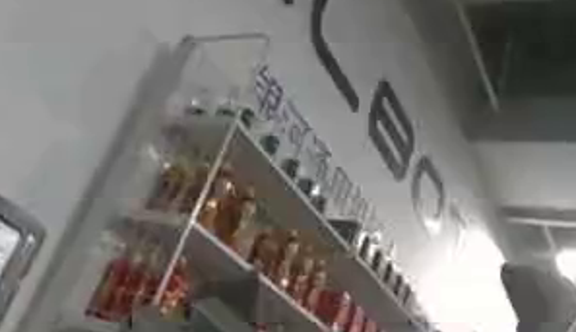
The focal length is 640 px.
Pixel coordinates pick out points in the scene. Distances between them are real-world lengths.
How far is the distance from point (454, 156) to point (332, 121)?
6.309ft

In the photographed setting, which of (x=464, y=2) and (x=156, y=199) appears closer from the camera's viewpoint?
(x=156, y=199)

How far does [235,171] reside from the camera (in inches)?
83.00

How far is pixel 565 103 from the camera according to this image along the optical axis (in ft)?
15.54

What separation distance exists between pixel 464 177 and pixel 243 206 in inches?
131.18

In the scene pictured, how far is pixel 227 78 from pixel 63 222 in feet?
2.38

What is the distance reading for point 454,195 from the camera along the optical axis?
4.78 m

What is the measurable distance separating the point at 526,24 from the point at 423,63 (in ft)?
4.25

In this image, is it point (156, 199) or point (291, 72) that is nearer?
point (156, 199)

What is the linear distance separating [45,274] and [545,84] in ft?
13.88

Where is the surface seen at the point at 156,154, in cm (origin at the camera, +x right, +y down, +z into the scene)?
(-40.6, -3.9, 206.4)

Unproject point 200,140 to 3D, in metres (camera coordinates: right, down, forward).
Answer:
(-0.262, -0.079, 2.008)

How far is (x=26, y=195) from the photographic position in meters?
1.78

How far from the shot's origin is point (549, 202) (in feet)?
17.54

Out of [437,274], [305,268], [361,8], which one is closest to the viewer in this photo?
[305,268]

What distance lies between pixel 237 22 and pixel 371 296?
50.82 inches

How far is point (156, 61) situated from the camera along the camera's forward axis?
214.5 centimetres

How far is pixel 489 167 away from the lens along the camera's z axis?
5.24 meters

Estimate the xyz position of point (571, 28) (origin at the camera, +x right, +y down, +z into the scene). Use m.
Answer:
(2.195, -1.064, 4.731)

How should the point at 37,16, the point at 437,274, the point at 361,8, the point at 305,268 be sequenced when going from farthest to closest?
the point at 437,274, the point at 361,8, the point at 305,268, the point at 37,16

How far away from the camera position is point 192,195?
1939 millimetres

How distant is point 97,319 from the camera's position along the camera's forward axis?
6.082 ft

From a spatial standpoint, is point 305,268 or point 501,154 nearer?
point 305,268
